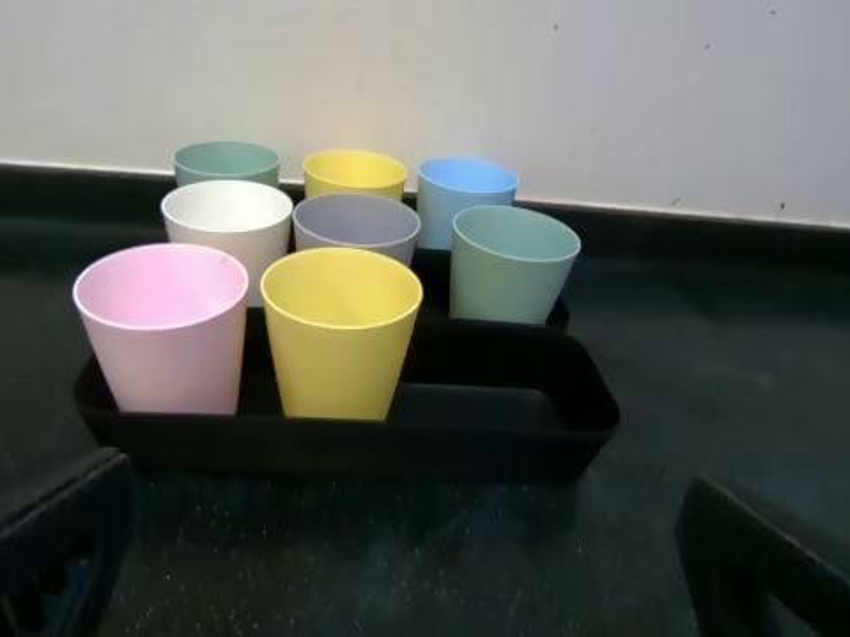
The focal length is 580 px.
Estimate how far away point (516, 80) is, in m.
0.45
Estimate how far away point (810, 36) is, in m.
0.43
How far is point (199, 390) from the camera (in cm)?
25.8
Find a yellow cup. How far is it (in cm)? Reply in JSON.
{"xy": [339, 331], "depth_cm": 23.8}
